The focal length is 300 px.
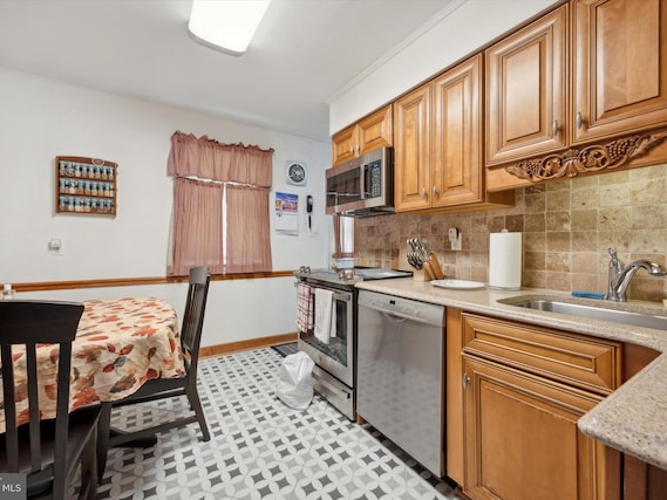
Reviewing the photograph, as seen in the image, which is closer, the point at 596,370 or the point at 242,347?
the point at 596,370

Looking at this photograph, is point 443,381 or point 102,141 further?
point 102,141

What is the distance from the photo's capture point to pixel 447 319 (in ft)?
4.59

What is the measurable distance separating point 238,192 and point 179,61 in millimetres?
1231

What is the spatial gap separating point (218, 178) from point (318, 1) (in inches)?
71.8

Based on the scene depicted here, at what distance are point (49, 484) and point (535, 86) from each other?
2.32 m

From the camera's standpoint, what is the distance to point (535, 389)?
1.11 metres

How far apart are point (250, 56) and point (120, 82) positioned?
120 cm

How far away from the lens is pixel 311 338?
239 centimetres

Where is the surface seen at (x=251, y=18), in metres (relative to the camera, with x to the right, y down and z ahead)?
(-0.46, -1.28, 1.64)

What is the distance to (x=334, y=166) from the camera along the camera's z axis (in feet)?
8.53

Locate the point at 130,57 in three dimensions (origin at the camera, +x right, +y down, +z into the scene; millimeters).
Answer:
(-1443, -1362, 2069)

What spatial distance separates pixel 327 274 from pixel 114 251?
1.89 m

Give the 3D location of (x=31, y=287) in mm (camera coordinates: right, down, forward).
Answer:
(-2326, 290, 2202)

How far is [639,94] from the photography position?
1126 millimetres

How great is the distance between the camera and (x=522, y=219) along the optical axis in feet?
5.71

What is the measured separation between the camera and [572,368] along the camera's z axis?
1.02m

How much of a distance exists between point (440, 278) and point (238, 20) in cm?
197

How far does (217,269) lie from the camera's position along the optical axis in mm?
2997

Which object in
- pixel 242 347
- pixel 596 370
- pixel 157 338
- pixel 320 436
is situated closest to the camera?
pixel 596 370

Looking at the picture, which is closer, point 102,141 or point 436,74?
point 436,74

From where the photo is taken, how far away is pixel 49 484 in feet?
2.79

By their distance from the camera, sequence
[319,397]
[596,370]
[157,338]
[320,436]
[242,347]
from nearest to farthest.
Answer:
[596,370]
[157,338]
[320,436]
[319,397]
[242,347]
